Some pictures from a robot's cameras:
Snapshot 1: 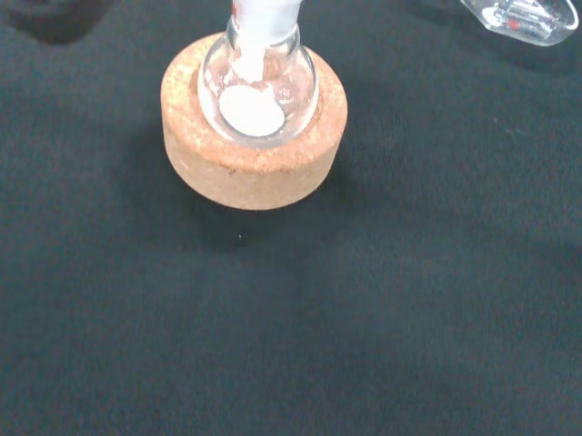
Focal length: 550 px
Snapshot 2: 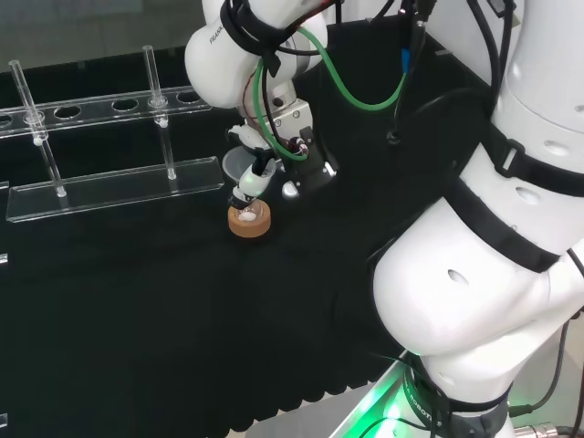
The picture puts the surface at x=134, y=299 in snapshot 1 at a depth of 21.1 cm.
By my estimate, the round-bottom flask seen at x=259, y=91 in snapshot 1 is 21.9 cm from the camera.
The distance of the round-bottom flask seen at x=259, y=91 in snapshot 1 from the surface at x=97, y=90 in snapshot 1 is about 8.6 cm.
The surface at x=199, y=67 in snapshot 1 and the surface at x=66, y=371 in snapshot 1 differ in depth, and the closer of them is the surface at x=66, y=371 in snapshot 1.
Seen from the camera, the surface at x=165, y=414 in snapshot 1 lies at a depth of 19.3 cm.
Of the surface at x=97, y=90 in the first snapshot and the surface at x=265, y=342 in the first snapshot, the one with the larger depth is the surface at x=97, y=90 in the first snapshot.
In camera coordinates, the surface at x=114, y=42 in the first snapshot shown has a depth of 27.4 cm.
